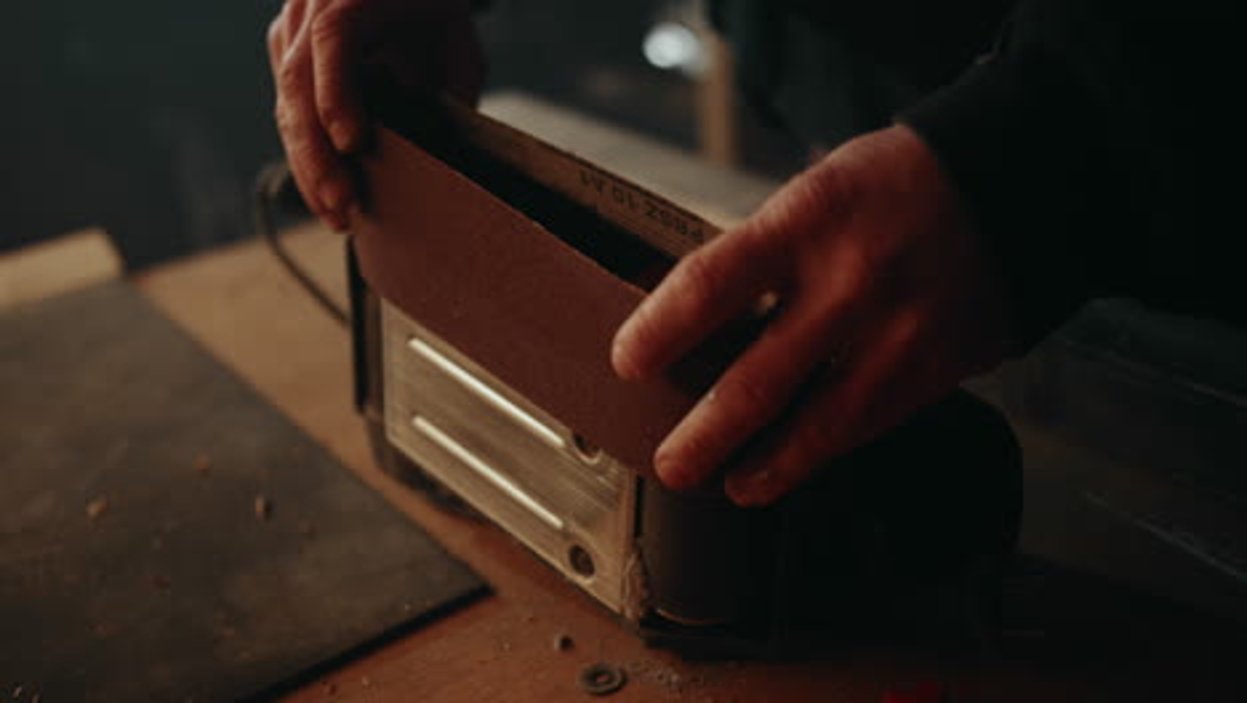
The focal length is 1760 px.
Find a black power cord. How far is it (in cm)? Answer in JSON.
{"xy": [289, 201], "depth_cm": 76.8}
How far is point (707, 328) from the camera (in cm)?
52.4
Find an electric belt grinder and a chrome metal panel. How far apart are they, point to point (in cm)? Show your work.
Electric belt grinder: pixel (584, 438), depth ≈ 57.2 cm
Chrome metal panel: pixel (510, 462), depth ≈ 62.3 cm
Offset in the image plane ≈ 3.0 cm
Depth offset = 62.3 − 57.2 = 5.1 cm
Straight-line distance = √(offset in the image plane² + depth offset²) = √(3.0² + 5.1²) = 5.9 cm
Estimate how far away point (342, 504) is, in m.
0.692
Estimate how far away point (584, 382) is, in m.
0.562
